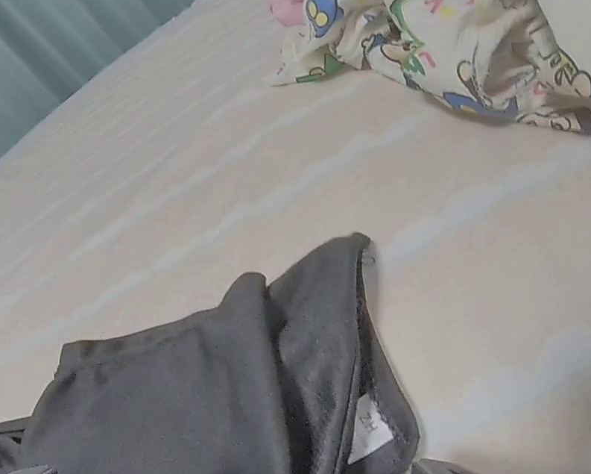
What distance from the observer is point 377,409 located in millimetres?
132

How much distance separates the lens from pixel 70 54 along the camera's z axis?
1.254m

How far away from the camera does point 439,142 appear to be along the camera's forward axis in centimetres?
20.7

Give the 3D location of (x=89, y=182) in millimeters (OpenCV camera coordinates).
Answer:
(-246, -70, 424)

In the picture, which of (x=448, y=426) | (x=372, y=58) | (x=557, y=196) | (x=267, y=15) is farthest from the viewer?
(x=267, y=15)

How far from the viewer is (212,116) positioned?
1.182ft

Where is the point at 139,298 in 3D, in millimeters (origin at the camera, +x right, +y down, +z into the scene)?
(-99, 39, 232)

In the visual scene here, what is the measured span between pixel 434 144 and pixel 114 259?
23.7cm

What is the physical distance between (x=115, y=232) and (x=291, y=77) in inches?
7.84

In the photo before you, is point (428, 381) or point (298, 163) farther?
point (298, 163)

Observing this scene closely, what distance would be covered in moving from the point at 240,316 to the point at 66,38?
1548 millimetres

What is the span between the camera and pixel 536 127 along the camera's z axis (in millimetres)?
187

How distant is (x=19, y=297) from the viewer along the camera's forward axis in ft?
1.065

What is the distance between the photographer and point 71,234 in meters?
0.349

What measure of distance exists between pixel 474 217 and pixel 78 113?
34.54 inches

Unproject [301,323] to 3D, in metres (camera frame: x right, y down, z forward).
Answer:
(0.003, 0.035, 0.157)

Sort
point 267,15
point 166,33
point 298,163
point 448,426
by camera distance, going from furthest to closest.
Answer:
point 166,33, point 267,15, point 298,163, point 448,426

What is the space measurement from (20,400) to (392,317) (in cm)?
26.0

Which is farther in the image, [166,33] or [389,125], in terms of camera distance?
[166,33]

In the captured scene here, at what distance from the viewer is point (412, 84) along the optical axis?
0.811ft

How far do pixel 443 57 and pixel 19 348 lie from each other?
0.366m

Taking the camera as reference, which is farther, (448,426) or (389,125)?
(389,125)

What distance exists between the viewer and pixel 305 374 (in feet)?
0.462
